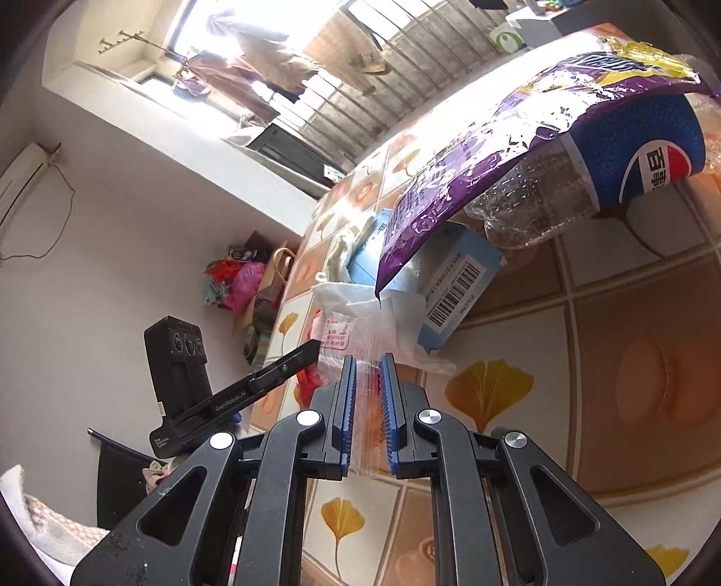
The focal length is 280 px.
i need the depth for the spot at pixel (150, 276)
44.0in.
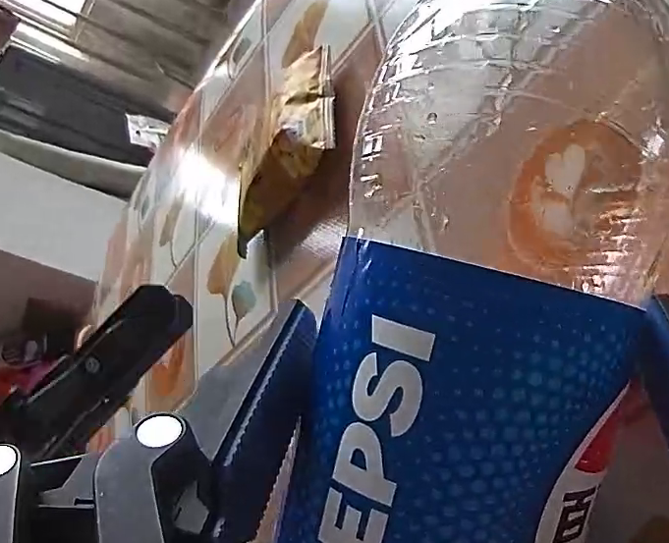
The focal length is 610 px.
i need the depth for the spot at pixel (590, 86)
3.9in.
